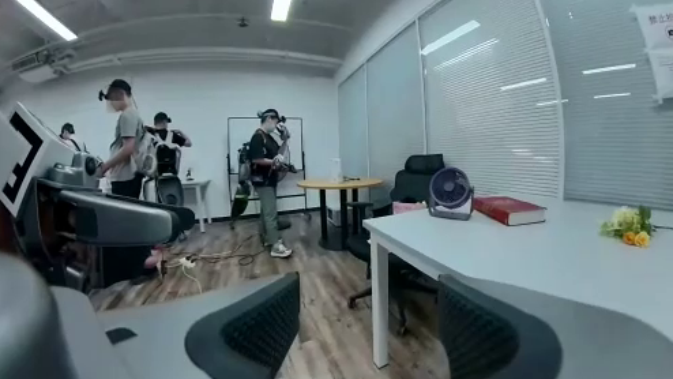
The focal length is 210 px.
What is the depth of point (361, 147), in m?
3.05
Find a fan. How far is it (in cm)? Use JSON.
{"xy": [450, 191], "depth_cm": 74.6}
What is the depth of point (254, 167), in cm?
207.6
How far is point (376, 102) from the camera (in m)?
2.58
